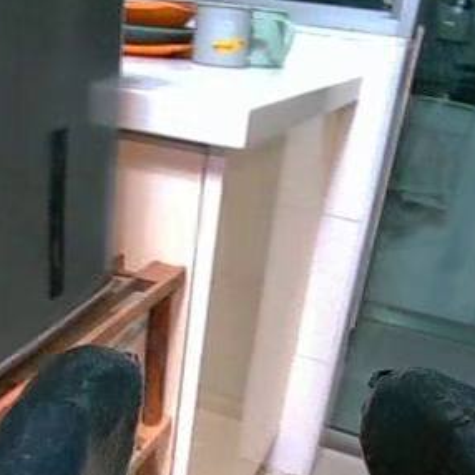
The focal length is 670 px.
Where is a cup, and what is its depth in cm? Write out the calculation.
Pixel: (225, 24)
Opposite edges: (194, 32), (250, 38)
Apparent span = √((250 − 194)² + (38 − 32)²) = 56 px
Physical span ≈ 7.9 cm
Depth = focal length × physical span ÷ apparent span = 670 × 7.9 ÷ 56 = 94.5 cm
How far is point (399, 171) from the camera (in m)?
1.187
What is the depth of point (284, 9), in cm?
102.3
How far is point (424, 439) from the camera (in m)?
0.082
